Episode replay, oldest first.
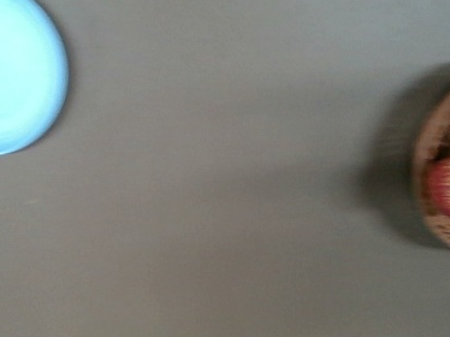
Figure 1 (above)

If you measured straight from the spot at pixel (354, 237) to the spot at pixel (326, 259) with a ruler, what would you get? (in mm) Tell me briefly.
Straight line: 47 mm.
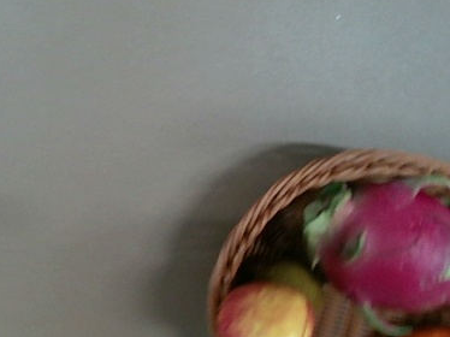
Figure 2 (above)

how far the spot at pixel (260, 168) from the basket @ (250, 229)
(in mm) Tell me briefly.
Around 80 mm, point to point.
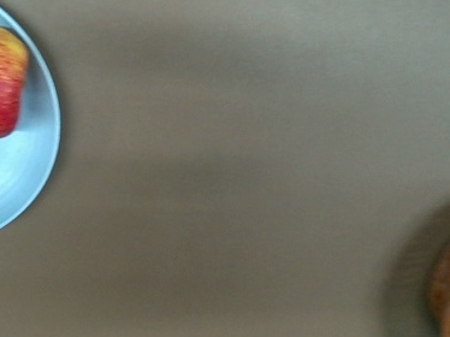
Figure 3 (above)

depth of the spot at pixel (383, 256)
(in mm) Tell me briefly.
Around 529 mm.
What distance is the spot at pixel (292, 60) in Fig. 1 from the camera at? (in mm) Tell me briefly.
Roughly 580 mm.
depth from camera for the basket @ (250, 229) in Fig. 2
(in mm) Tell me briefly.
355 mm.
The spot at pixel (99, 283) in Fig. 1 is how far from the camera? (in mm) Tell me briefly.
Close to 606 mm.
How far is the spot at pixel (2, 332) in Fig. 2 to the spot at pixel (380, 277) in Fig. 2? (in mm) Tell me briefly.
Approximately 320 mm.
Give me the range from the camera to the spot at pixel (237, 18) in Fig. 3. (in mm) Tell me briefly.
Roughly 388 mm from the viewpoint.
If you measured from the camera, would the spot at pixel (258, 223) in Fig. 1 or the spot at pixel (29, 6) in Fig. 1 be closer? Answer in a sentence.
It looks like the spot at pixel (29, 6) in Fig. 1 is nearer.
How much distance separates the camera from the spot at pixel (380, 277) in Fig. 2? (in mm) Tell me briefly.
Around 344 mm.
